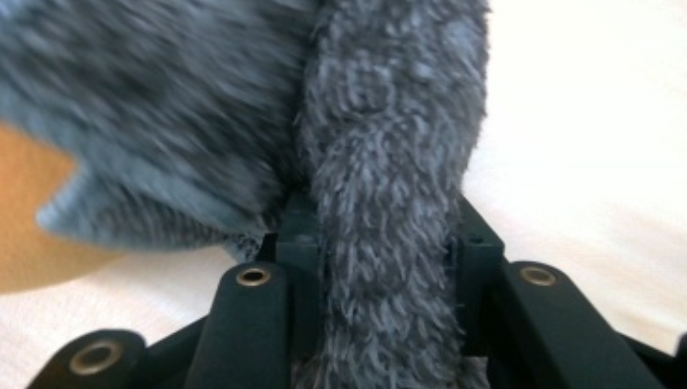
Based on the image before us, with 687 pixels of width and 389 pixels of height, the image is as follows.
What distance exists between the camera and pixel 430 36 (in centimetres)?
7.8

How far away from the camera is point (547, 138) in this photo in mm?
144

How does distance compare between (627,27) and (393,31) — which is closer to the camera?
(393,31)

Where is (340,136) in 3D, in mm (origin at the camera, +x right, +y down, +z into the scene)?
(-1, -12, 81)

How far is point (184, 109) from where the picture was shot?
0.269ft

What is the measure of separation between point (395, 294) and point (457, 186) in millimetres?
24

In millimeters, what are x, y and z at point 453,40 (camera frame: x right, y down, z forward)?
(21, -30, 78)

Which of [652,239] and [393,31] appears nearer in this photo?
[393,31]

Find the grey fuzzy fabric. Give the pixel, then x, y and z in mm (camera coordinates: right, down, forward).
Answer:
(380, 128), at (7, -12, 77)

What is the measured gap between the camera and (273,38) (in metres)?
0.09

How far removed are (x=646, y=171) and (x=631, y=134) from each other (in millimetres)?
14

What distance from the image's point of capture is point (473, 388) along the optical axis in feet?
0.26

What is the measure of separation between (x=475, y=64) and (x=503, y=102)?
7.3 cm

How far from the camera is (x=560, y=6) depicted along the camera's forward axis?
155mm

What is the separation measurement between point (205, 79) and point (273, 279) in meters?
0.04

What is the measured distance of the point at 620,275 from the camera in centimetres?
13.5

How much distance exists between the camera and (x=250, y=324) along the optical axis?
0.06m
